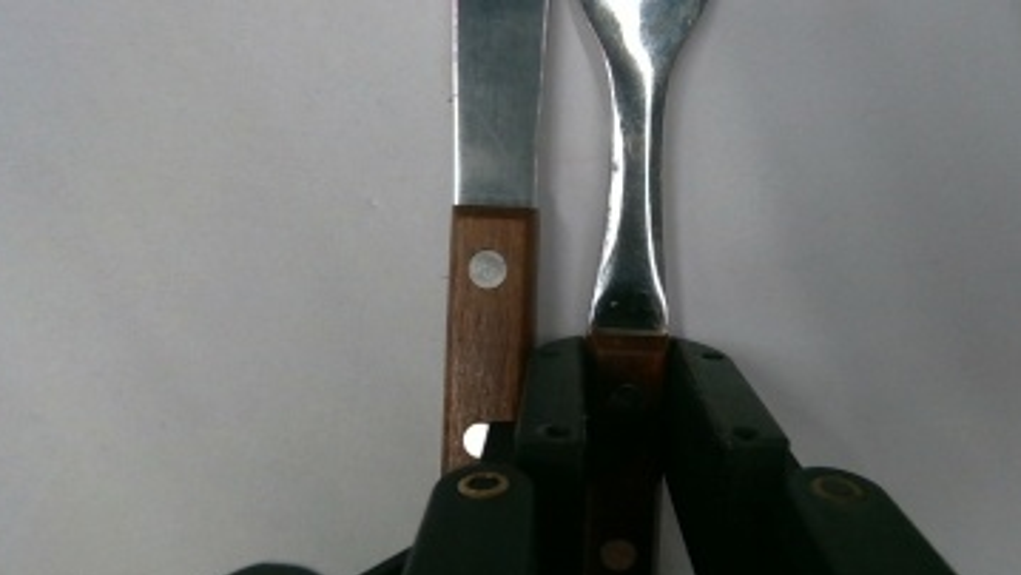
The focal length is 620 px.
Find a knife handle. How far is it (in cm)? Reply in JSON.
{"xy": [493, 234], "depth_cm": 9.4}
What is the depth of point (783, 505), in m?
0.069
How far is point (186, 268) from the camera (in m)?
0.106
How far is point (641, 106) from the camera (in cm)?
9.6
